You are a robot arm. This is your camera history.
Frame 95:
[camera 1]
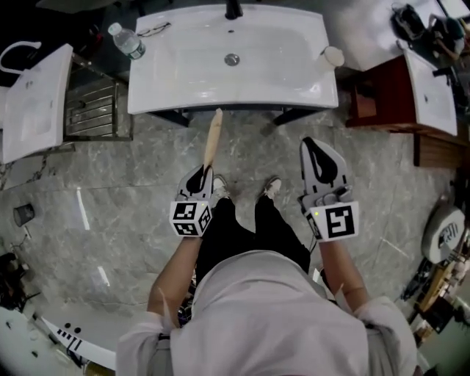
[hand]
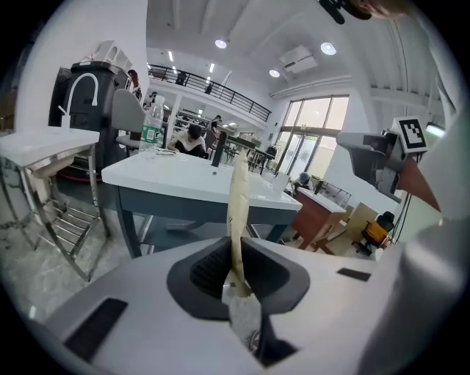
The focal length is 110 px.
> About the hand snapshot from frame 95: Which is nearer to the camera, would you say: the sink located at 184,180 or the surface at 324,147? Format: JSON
{"result": "sink located at 184,180"}
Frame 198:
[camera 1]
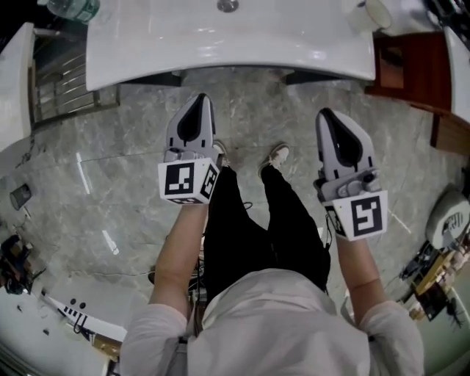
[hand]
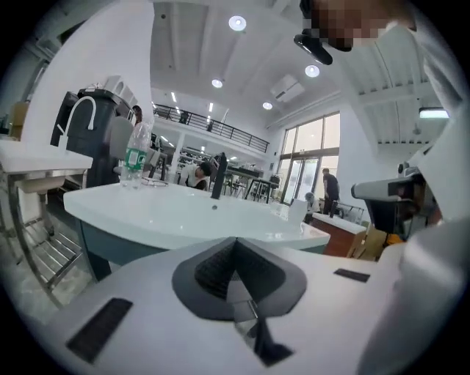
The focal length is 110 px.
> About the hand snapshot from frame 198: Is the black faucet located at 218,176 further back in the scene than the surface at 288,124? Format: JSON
{"result": false}
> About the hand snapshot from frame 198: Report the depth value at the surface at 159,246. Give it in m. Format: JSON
{"result_m": 0.14}
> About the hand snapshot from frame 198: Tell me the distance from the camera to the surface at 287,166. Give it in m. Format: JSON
{"result_m": 5.34}
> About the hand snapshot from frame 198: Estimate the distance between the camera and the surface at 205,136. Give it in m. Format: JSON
{"result_m": 5.37}
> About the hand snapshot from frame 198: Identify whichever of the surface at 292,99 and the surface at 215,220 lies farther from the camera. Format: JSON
{"result": "surface at 292,99"}
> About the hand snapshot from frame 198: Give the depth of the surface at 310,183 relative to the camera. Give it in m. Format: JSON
{"result_m": 4.13}
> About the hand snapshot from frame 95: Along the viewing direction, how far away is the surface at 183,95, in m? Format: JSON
{"result_m": 3.96}
